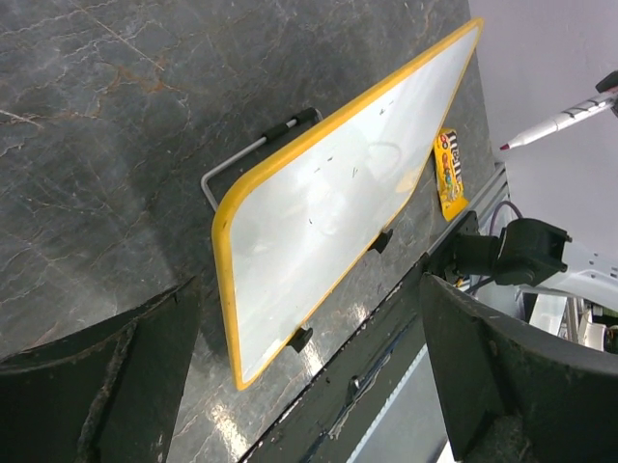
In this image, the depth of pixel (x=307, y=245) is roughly 23.7 cm.
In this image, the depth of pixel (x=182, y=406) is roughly 27.9 cm.
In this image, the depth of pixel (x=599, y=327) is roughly 135.1 cm.
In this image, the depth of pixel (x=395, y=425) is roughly 49.3 cm.
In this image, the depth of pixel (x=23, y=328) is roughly 21.0 cm.
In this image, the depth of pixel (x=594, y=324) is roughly 136.3 cm.
